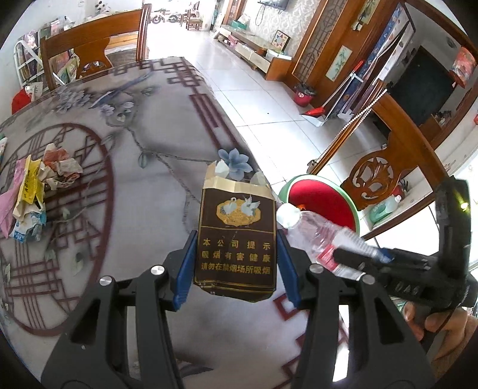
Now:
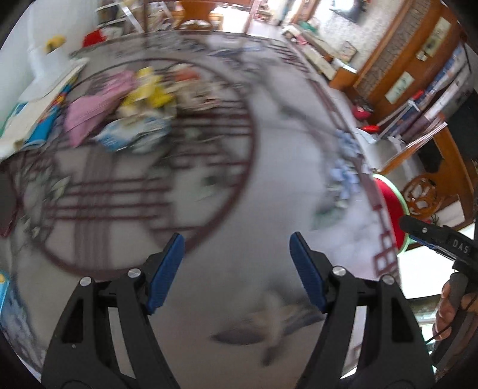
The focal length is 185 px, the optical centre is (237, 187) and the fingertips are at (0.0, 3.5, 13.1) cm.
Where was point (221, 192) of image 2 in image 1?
[87, 266]
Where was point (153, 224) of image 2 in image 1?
[56, 296]
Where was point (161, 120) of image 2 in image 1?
[37, 213]
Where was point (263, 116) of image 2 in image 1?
[120, 172]
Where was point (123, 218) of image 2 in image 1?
[42, 293]
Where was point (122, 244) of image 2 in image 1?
[47, 312]
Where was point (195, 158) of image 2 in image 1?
[68, 238]
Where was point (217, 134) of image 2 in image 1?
[82, 208]
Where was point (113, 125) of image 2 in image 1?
[17, 223]
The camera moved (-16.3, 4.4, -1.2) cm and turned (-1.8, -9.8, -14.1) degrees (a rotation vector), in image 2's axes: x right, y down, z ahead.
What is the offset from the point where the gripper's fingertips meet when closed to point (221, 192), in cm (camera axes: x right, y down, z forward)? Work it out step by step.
In image 1: (87, 266)
Lens distortion: too large to triangulate
Depth by eye: about 20.8 cm
Right of the camera = (x - centre x) * depth / focal length = (221 - 237) * 20.8 / 185 = -1.8 cm
Down from the camera = (y - centre y) * depth / focal length = (192 - 187) * 20.8 / 185 = 0.6 cm
From the fingertips = (right, down, depth) - fingertips = (-1.8, 0.6, 20.8) - (0.0, 3.5, 13.1) = (-1.8, -2.9, 7.7) cm
Is that point where the fingertips would close? no
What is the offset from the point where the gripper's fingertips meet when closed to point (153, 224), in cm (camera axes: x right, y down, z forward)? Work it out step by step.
In image 1: (56, 296)
Lens distortion: too large to triangulate
Depth by eye: about 17.6 cm
Right of the camera: about -8.8 cm
Down from the camera: about 3.9 cm
From the fingertips = (right, down, depth) - fingertips = (-8.8, 3.9, 17.6) - (0.0, 3.5, 13.1) = (-8.8, 0.4, 4.5) cm
Is that point where the fingertips would close? no
